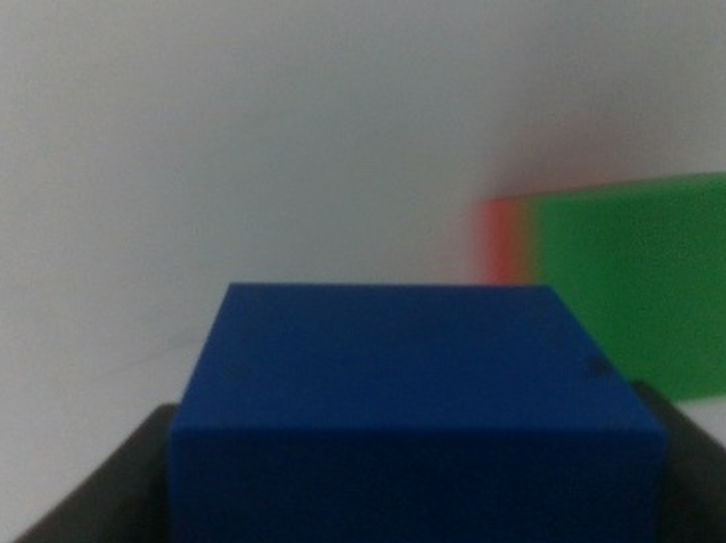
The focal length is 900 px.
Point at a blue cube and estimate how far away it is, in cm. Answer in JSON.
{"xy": [418, 442], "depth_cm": 9.4}
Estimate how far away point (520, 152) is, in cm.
29.5
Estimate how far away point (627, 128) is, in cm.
29.7
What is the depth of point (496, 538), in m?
0.095
